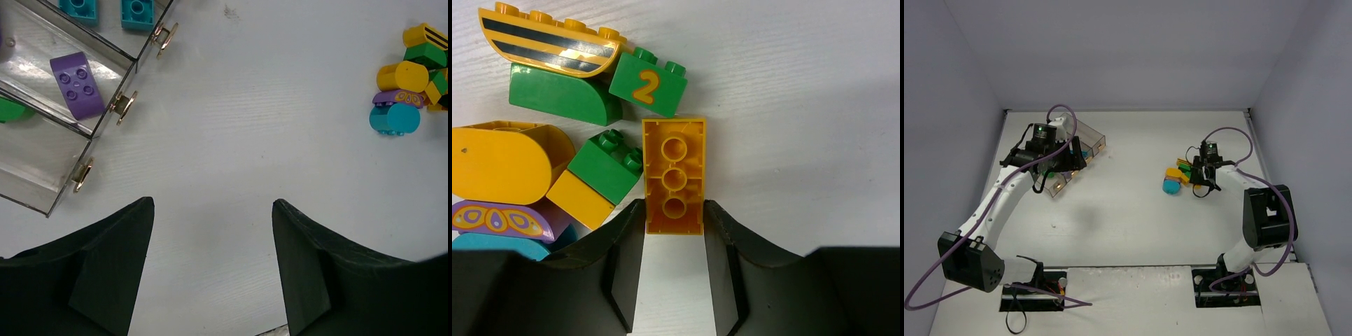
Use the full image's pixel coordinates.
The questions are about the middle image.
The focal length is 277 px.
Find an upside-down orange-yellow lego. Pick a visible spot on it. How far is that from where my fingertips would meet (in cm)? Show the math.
Where the fingertips would meet: at (673, 205), depth ≈ 14.9 cm
Upside-down orange-yellow lego: at (674, 165), depth ≈ 14.1 cm
Ahead = object depth − fingertip depth = 14.1 − 14.9 = -0.8 cm
Right of the fingertips ≈ 0.0 cm
Down from the fingertips ≈ -2.2 cm
Distance = √(ahead² + right² + down²) = √((-0.8)² + 0.0² + (-2.2)²) = 2.3 cm
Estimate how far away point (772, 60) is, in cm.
14.4
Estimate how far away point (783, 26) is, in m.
0.139
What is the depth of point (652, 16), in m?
0.141
